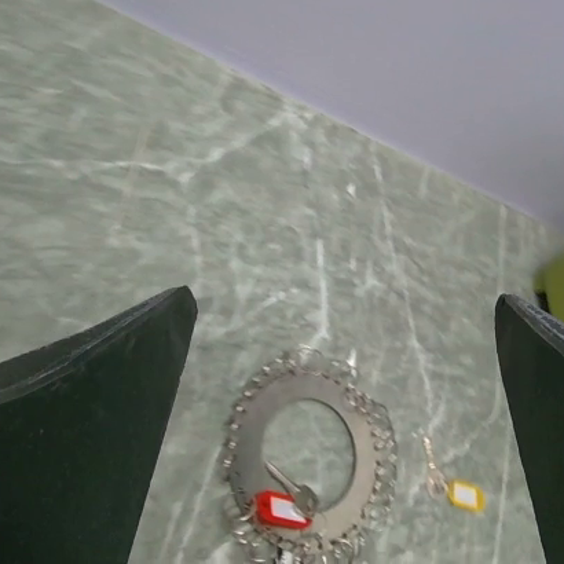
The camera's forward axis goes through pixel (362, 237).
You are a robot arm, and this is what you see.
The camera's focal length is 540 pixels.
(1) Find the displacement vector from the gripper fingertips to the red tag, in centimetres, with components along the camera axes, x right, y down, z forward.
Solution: (-5.6, 17.8, 23.5)
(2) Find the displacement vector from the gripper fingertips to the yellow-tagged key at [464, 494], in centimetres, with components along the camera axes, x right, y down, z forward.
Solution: (10.2, 22.5, 35.5)
